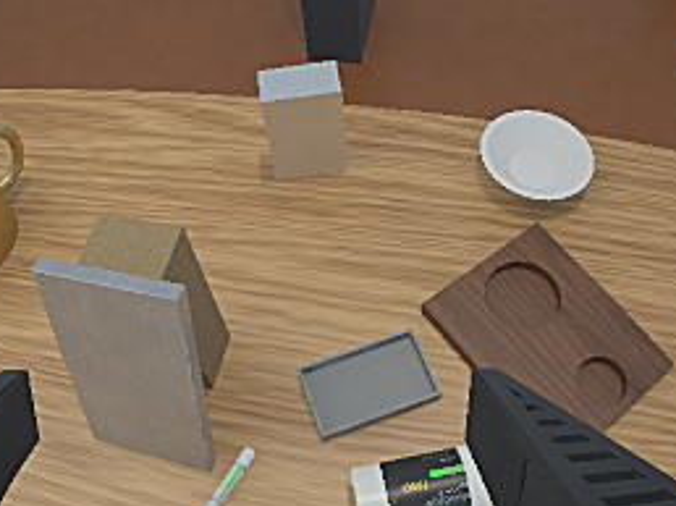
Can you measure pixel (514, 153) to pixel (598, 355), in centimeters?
16.5 centimeters
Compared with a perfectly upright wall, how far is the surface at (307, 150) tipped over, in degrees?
0 deg
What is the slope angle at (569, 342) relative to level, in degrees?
0 deg
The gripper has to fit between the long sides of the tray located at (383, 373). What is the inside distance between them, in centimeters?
4.2 centimeters
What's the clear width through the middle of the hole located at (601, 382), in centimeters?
3.3 centimeters
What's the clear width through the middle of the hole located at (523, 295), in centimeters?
4.9 centimeters
